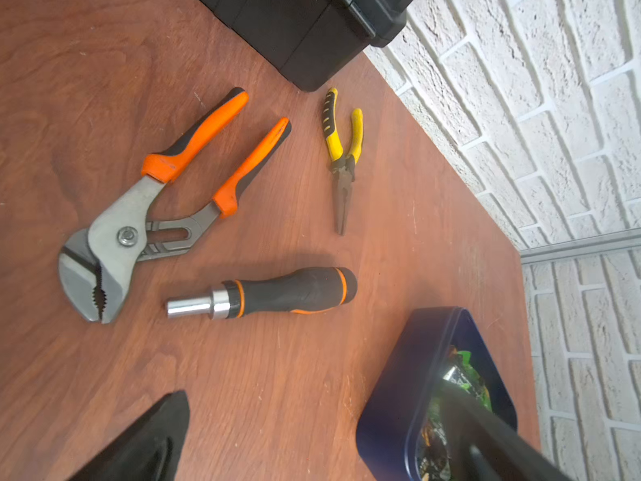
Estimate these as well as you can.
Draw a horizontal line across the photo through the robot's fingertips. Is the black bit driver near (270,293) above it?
yes
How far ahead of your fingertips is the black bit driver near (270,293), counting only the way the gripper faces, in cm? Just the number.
9.8
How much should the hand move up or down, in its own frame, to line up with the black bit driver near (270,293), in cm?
3.0 down
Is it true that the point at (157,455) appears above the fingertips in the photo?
no
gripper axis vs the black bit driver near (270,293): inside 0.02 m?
no
